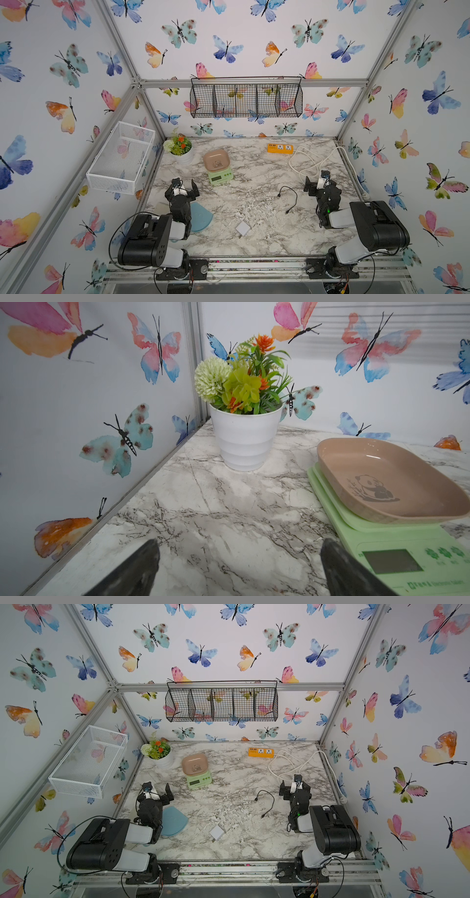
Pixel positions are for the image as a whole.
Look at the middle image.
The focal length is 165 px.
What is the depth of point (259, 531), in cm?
22.1
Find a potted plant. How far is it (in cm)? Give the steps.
Pixel: (246, 439)
Edges: (234, 353), (271, 446)
Size in pixels = √((271 − 234)² + (446 − 353)²) = 100 px
Physical size ≈ 14.8 cm
Depth = focal length × physical size ÷ size in pixels = 165 × 14.8 ÷ 100 = 24.4 cm
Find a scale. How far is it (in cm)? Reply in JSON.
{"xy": [396, 546], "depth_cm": 18.5}
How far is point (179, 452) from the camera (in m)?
0.359
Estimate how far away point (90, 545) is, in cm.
20.4
